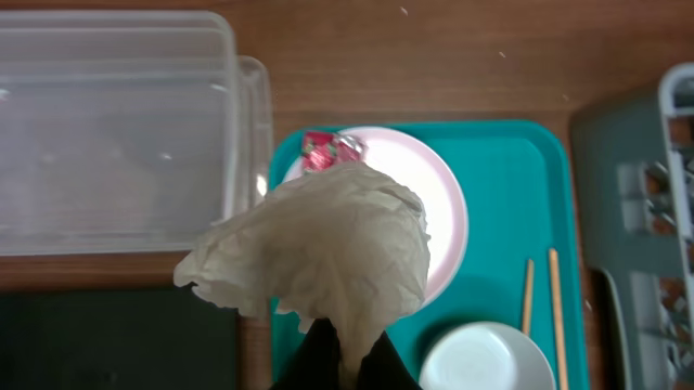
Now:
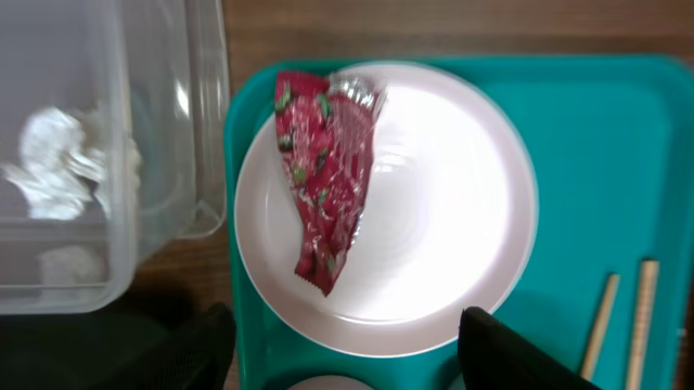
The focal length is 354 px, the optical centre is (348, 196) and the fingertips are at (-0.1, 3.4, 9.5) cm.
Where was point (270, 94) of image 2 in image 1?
[297, 147]
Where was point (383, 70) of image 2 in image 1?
[364, 131]
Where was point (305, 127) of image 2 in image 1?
[320, 162]
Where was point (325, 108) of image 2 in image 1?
[332, 152]
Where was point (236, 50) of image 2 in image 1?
[277, 123]
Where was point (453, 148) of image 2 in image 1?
[411, 176]
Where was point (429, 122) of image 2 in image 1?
[395, 161]
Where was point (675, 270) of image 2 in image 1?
[568, 255]
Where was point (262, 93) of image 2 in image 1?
[293, 147]
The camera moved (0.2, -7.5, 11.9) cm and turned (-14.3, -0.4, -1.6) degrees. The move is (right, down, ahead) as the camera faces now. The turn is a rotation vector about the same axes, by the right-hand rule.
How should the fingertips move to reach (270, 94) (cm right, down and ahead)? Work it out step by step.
Same point in image 1: (297, 147)
Lens distortion: small
Corrected for the turn = (297, 147) rotated by (14.3, 0.4, 1.6) degrees = (299, 50)
Disparity in y = 50 − 94 = -44 px
Pixels from centre = 50 − 196 = -146 px
Depth = (focal length × move down − pixels from centre × move ahead) ÷ disparity = (354 × (-7.5) − (-146) × 11.9) ÷ (-44) = (-2655 − (-1737.4)) ÷ (-44) = -917.6 ÷ (-44) = 20.9 cm
Right of the camera = (x − centre x) × depth ÷ focal length = (270 − 348) × 20.9 ÷ 354 = -4.6 cm
Down from the camera = (y − centre y) × depth ÷ focal length = (94 − 196) × 20.9 ÷ 354 = -6.0 cm
From the fingertips = (right, down, depth) − fingertips = (-4.6, -6.0, 20.9) − (-0.1, 3.4, 9.5) = (-4.5, -9.4, 11.4) cm
Between the fingers? no
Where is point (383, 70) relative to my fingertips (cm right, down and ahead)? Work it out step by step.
Same point in image 1: (364, 131)
Lens distortion: small
Corrected for the turn = (364, 131) rotated by (14.3, 0.4, 1.6) degrees = (371, 34)
Disparity in y = 34 − 70 = -36 px
Pixels from centre = 34 − 196 = -162 px
Depth = (focal length × move down − pixels from centre × move ahead) ÷ disparity = (354 × (-7.5) − (-162) × 11.9) ÷ (-36) = (-2655 − (-1927.8)) ÷ (-36) = -727.2 ÷ (-36) = 20.2 cm
Right of the camera = (x − centre x) × depth ÷ focal length = (383 − 348) × 20.2 ÷ 354 = 2.0 cm
Down from the camera = (y − centre y) × depth ÷ focal length = (70 − 196) × 20.2 ÷ 354 = -7.2 cm
From the fingertips = (right, down, depth) − fingertips = (2.0, -7.2, 20.2) − (-0.1, 3.4, 9.5) = (2.1, -10.6, 10.7) cm
Between the fingers? no
